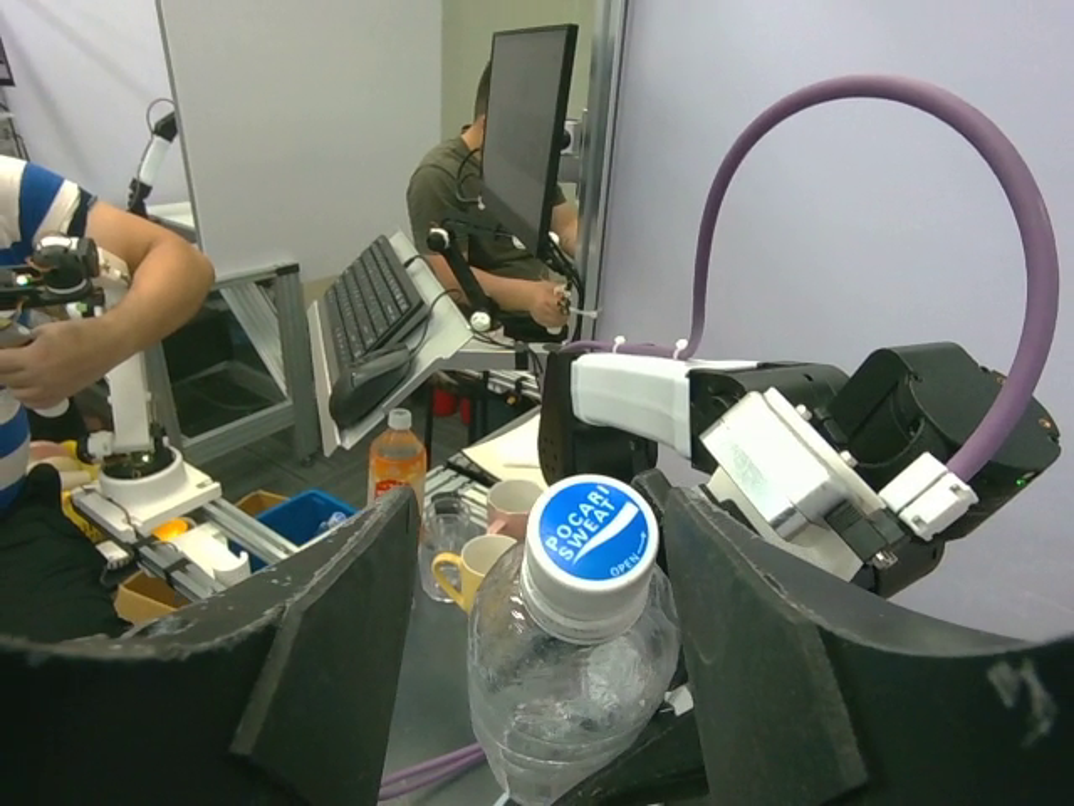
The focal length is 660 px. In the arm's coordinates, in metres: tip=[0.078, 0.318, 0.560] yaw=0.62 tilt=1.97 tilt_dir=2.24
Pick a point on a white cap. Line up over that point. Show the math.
White cap: at (591, 533)
Going straight down, the gripper lands at: (527, 570)
Offset right in the image: about 0.013 m
Offset up in the image: about -0.008 m (measured parallel to the ground, though from here the point appears above the landing spot)
Image right, in the arm's axes = (cos(yaw), sin(yaw)) = (cos(0.62), sin(0.62)) = (0.814, 0.581)
Image up, in the arm's axes = (-sin(yaw), cos(yaw)) = (-0.581, 0.814)
Move = offset right * image right + offset up * image up = 0.013 * (0.814, 0.581) + (-0.008) * (-0.581, 0.814) = (0.015, 0.001) m
Goal = tip + move = (0.078, 0.318) + (0.015, 0.001) = (0.093, 0.319) m
Distance to move = sqrt(0.015^2 + 0.001^2) = 0.015 m
Already lined up (within 0.02 m)? 0.015 < 0.02, so yes
